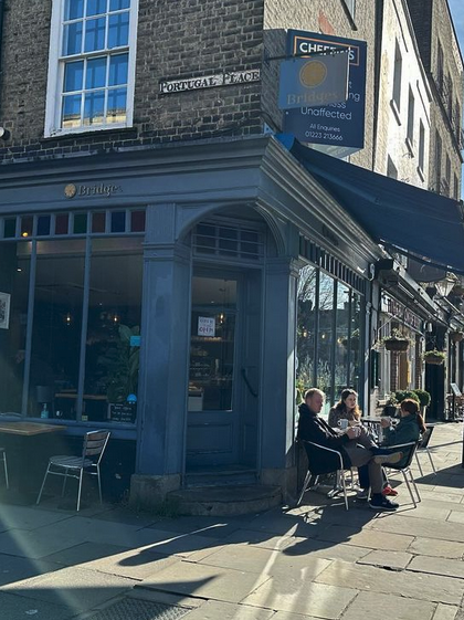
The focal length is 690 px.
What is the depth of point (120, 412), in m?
8.445
